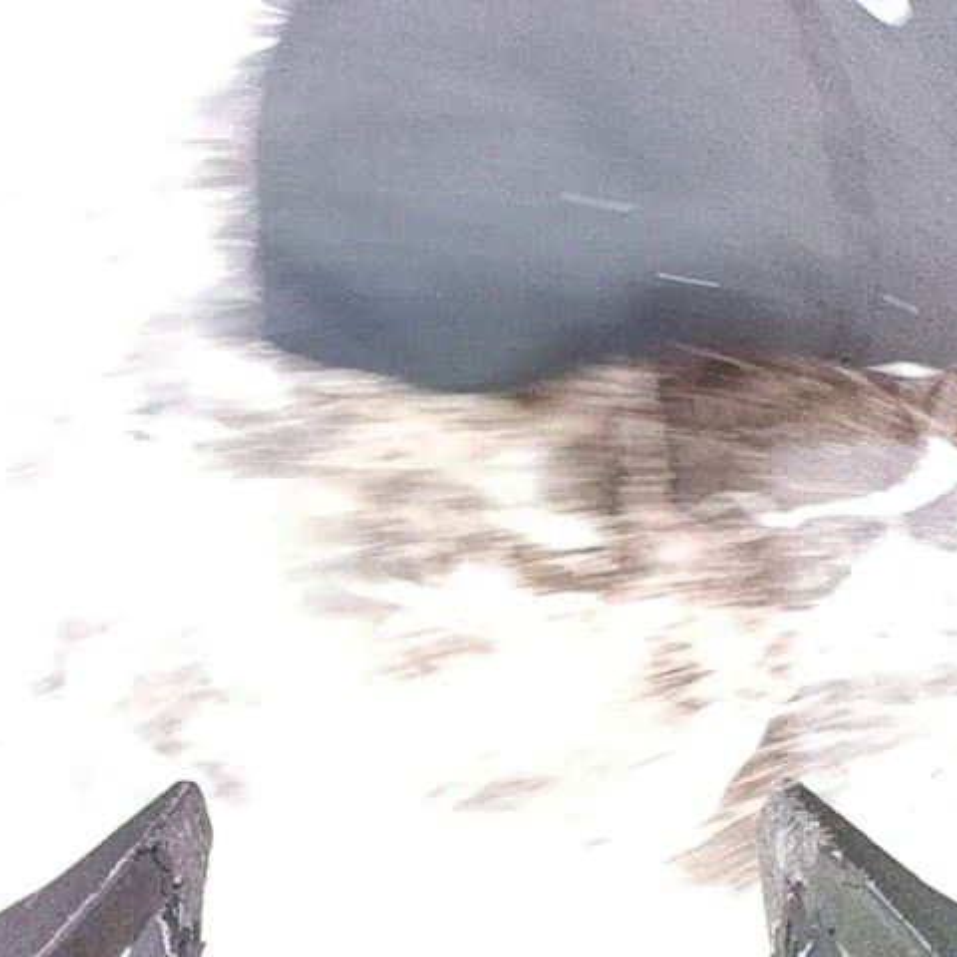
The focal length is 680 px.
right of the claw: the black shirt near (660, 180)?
Yep
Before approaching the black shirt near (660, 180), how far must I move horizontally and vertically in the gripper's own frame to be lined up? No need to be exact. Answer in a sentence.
Aligning the claw with the black shirt near (660, 180) in the end effector's frame takes 1 in right and 3 in up.
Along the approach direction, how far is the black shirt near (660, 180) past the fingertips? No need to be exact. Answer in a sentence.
Along the tool axis, the black shirt near (660, 180) sits beyond the tool tip by 2 in.
